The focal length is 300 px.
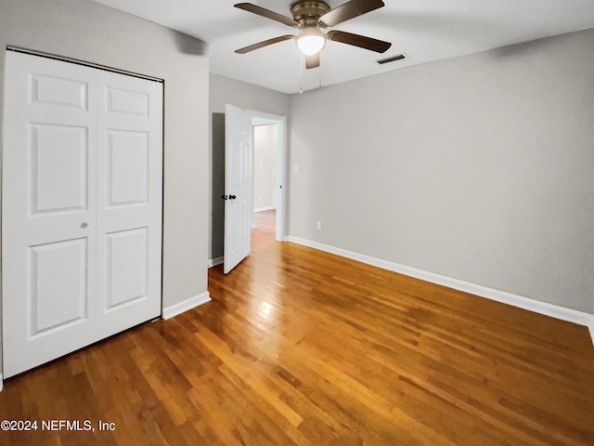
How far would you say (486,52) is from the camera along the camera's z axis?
2.93 meters

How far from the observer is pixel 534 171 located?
277 centimetres

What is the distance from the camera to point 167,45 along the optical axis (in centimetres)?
240

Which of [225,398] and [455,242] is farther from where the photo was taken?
[455,242]

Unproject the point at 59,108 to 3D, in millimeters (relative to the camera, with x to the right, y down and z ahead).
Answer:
(-1491, -721, 1872)

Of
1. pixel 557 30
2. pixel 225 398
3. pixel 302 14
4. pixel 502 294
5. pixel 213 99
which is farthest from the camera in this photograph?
pixel 213 99

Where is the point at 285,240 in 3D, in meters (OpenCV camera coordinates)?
(-0.20, 0.30, 5.19)

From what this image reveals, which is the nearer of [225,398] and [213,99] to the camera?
[225,398]

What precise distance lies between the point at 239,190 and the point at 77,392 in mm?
2701

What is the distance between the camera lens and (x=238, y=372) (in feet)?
6.32

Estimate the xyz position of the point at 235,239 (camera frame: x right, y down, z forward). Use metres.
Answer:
(-0.80, 0.21, 3.87)

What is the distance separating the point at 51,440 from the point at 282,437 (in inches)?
43.2

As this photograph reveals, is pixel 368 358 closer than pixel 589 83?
Yes

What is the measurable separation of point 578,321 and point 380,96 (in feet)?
10.1

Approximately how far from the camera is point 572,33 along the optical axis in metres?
2.51

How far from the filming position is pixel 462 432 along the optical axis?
151cm

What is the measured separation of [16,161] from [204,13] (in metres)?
1.60

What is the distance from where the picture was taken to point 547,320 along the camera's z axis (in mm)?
2689

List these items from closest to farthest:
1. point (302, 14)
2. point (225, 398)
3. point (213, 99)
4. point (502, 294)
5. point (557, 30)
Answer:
point (225, 398) → point (302, 14) → point (557, 30) → point (502, 294) → point (213, 99)

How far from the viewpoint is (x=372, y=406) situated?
1674 mm

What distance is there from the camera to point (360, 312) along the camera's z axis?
2.76 metres

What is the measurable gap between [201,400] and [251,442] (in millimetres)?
414

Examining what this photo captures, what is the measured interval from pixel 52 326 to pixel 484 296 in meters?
3.77
